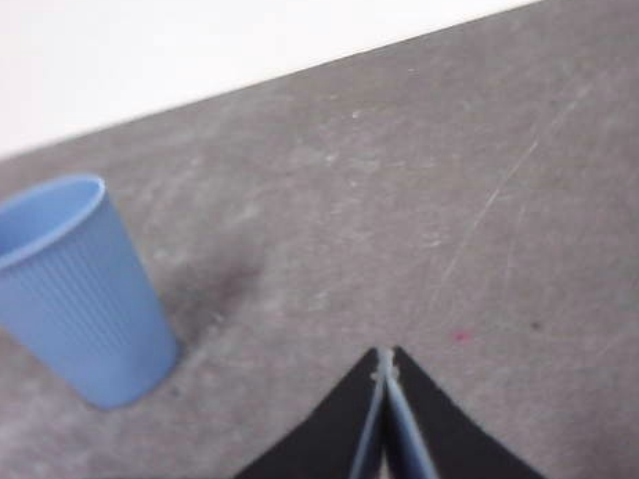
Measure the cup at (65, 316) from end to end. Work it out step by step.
Physical size ≈ 12.5 cm
Edge pixels: (11, 198), (108, 408)
Size in pixels = √((108 - 11)² + (408 - 198)²) = 231 px
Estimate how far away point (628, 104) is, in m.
0.435
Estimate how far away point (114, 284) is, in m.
0.313
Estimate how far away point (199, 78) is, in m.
0.757
